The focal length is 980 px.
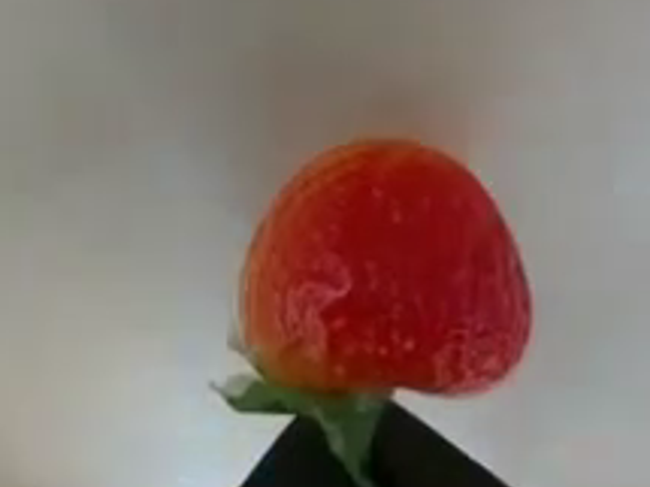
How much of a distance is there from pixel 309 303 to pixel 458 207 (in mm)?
17

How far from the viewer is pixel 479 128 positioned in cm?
9.8

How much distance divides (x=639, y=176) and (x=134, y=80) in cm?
5.2

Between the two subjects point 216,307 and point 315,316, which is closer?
point 315,316

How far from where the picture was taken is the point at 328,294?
3.46 inches

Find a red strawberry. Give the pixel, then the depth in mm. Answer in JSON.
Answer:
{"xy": [385, 270], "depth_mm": 88}

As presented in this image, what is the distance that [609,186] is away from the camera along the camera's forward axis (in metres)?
0.104

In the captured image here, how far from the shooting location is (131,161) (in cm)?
9.7

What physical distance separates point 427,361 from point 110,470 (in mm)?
56

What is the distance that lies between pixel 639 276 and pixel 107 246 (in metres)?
0.059

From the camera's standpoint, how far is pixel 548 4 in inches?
3.58

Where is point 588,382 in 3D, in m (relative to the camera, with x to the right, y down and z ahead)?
(0.032, 0.017, 0.123)

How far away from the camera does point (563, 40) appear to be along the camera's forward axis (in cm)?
9.3

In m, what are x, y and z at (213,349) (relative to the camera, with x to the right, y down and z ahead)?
(-0.013, 0.012, 0.114)

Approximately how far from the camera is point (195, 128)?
3.76 inches

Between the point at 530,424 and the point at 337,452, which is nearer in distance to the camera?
the point at 337,452

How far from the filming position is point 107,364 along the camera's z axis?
115mm
